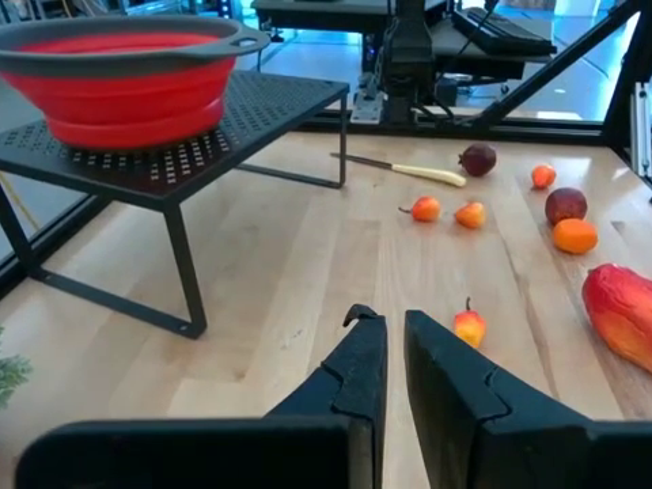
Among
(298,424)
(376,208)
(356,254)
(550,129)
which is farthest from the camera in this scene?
(550,129)

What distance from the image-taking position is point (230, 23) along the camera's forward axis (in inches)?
15.50

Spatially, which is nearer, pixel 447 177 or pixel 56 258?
pixel 56 258

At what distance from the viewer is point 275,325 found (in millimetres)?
384

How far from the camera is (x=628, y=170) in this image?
2.064ft

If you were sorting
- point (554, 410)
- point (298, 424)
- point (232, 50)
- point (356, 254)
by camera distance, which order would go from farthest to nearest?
point (356, 254) → point (232, 50) → point (554, 410) → point (298, 424)

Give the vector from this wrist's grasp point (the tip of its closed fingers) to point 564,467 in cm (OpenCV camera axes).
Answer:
(0.5, 0.0, -7.0)

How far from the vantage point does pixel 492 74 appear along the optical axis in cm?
103.8

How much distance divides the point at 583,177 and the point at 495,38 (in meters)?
0.522

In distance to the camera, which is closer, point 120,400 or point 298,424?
point 298,424

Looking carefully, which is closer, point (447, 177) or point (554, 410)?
point (554, 410)

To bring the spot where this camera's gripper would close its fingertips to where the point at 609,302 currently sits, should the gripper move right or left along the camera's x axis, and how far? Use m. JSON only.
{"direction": "right", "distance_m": 0.211}

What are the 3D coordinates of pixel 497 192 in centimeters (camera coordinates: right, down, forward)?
(23.1, -7.0, 57.9)

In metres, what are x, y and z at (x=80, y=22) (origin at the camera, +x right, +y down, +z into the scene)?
(-0.226, -0.205, 0.417)

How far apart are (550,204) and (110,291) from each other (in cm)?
48.3

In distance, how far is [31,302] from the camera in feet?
1.364

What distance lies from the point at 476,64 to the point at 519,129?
0.389 meters

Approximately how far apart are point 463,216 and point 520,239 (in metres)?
0.068

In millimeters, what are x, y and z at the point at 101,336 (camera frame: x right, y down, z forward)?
(-189, 77, 379)

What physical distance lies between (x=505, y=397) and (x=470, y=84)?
1154mm

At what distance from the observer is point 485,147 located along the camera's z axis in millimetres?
609

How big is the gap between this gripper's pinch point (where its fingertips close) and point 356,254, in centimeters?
36.0

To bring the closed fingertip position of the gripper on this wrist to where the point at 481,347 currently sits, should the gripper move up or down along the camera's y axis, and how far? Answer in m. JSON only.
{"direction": "down", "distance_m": 0.065}

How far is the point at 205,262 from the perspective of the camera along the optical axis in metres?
0.462

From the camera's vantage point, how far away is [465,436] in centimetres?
6.3

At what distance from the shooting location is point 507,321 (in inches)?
14.94

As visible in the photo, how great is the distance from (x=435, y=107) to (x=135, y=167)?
59.3 centimetres
